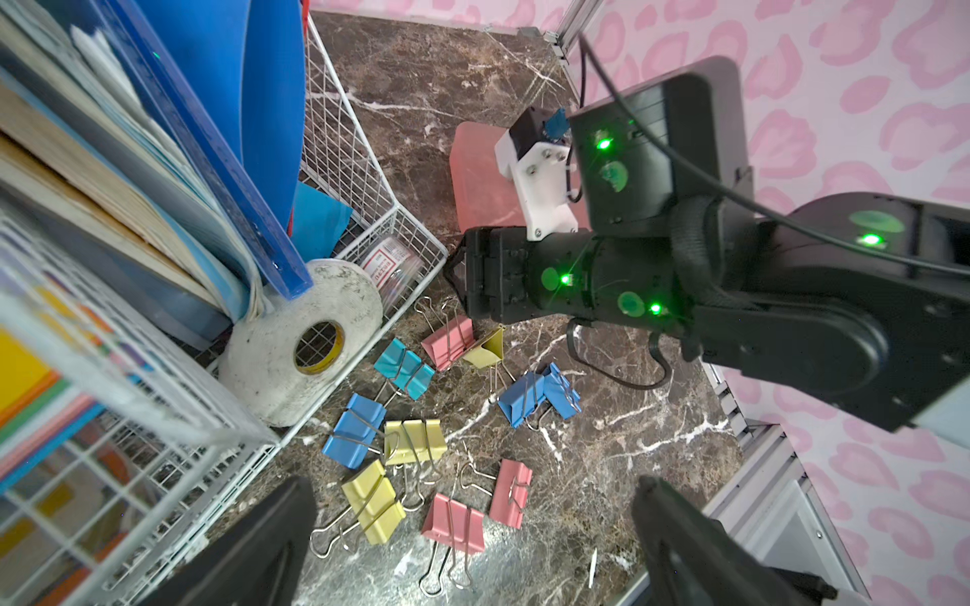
In the depth comparison of the tape roll and the pink clip at 456,531, the closer one is the tape roll.
Going straight from the tape roll at 291,350 to the pink clip at 456,531 covers 7.8 inches.
The estimated length of the pink clip at 456,531 is 2.1 inches.
